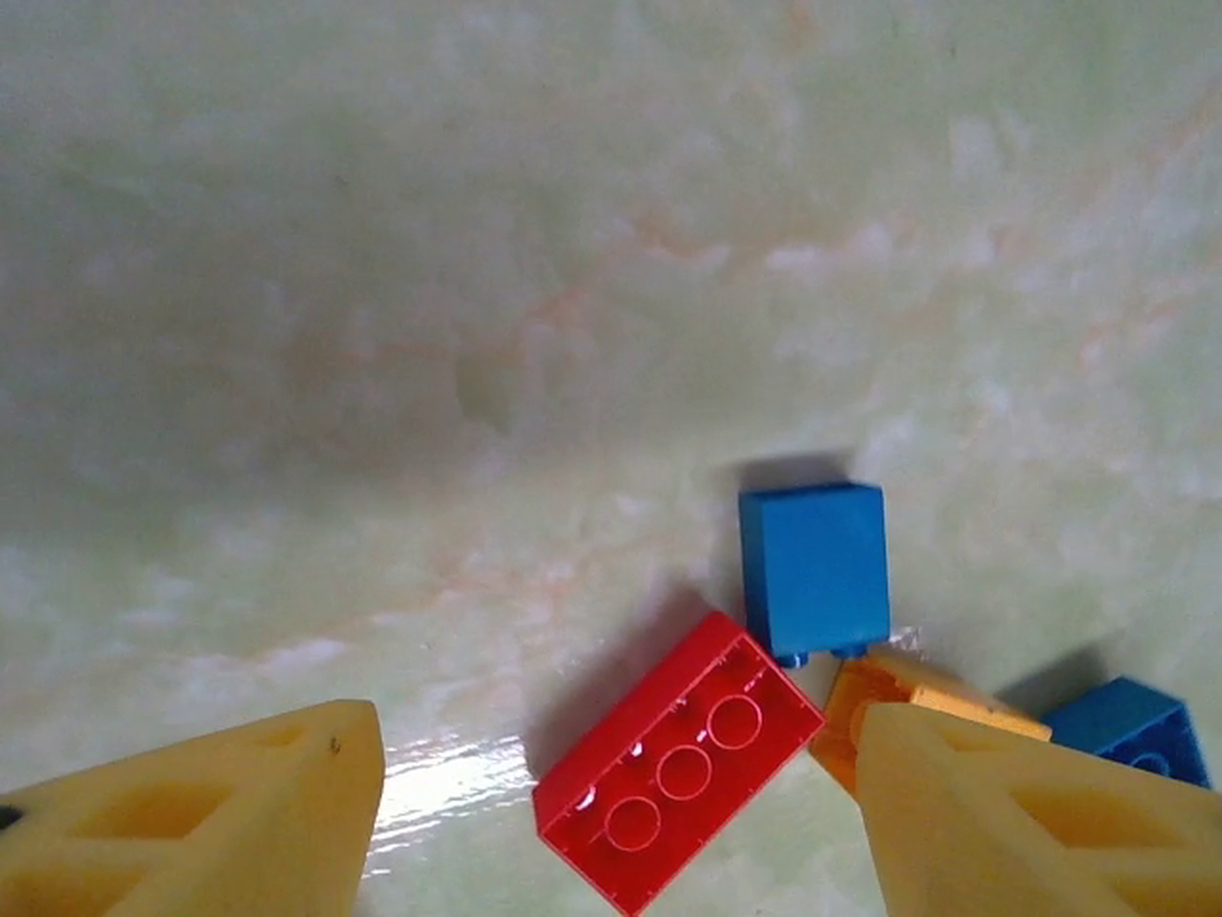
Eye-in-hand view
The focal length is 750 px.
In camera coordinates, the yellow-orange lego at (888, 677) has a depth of 18cm.
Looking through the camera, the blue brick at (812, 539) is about 18cm away.
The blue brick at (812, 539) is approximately 3cm in width.
